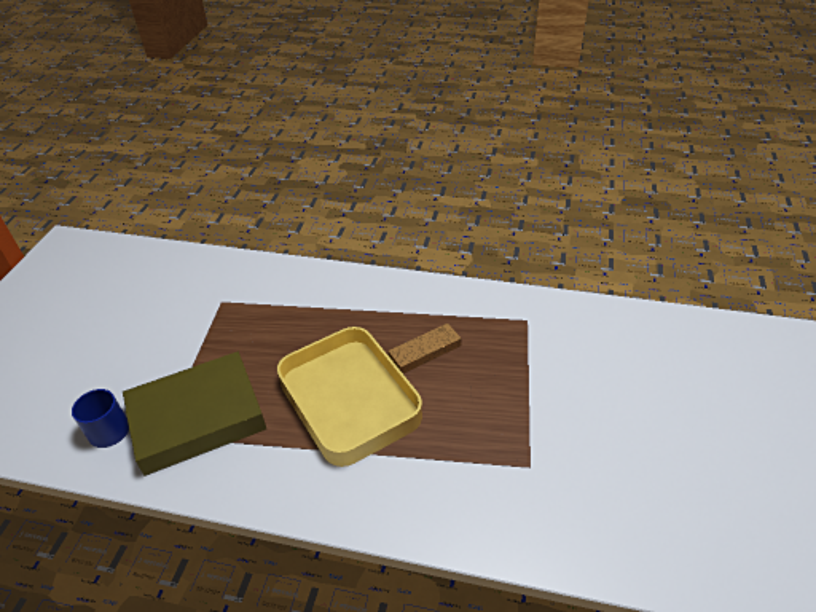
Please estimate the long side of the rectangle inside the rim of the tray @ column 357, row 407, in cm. 21 cm
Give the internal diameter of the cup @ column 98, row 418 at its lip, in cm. 6 cm
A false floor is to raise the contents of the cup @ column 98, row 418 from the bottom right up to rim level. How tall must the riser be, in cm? 6 cm
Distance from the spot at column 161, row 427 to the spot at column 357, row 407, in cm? 30 cm
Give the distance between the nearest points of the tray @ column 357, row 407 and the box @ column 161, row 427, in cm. 5 cm
